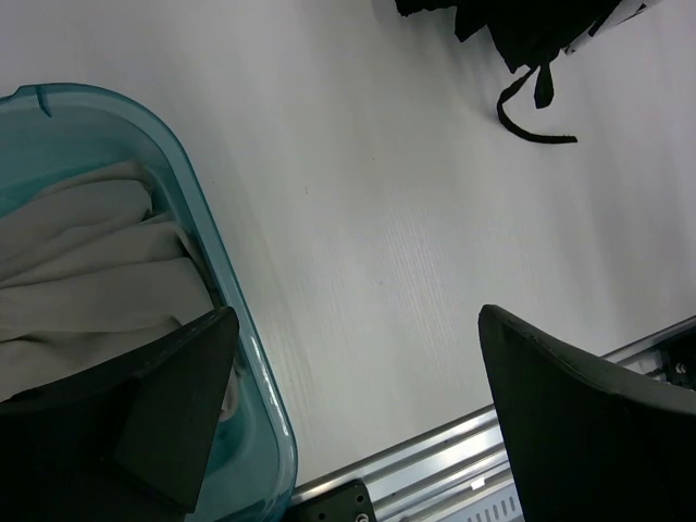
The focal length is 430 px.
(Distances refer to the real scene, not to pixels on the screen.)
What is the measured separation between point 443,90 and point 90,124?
1.090 feet

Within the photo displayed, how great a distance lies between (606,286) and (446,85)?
0.307 meters

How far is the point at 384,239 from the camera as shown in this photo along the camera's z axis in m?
0.434

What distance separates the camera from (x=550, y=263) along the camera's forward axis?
48.9 cm

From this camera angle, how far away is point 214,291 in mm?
324

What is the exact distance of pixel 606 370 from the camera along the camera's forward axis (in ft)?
0.289

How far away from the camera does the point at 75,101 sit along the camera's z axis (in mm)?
289

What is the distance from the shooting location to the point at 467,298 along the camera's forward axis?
1.509 ft

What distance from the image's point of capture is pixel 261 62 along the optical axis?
0.400 meters

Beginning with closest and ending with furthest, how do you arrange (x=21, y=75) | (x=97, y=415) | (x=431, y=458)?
(x=97, y=415) < (x=21, y=75) < (x=431, y=458)

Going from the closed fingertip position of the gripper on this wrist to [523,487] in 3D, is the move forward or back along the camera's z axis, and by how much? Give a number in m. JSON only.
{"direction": "back", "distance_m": 0.039}

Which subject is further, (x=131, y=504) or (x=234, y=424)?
(x=234, y=424)

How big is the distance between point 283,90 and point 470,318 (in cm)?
30.2

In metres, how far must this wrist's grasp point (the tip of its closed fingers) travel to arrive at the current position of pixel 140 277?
0.212

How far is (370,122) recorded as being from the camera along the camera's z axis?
0.429 metres

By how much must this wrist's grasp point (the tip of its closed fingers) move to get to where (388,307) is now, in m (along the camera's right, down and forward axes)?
(0.035, 0.027, 0.286)

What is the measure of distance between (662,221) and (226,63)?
21.61 inches

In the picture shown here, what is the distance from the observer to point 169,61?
1.239 ft

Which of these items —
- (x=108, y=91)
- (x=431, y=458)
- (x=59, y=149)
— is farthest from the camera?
(x=431, y=458)

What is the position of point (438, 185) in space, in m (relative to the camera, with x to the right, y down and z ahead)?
(0.090, -0.081, 0.450)

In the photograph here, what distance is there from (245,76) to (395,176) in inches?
6.81

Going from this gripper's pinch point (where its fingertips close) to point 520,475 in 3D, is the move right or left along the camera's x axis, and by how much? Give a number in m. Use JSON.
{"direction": "right", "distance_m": 0.043}

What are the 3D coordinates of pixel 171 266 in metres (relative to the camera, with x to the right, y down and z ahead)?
(-0.134, 0.004, 0.310)

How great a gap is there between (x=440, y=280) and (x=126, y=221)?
0.299m

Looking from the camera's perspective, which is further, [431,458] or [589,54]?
[589,54]

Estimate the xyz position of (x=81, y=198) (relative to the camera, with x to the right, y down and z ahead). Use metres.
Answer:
(-0.211, -0.049, 0.325)

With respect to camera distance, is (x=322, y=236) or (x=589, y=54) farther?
(x=589, y=54)
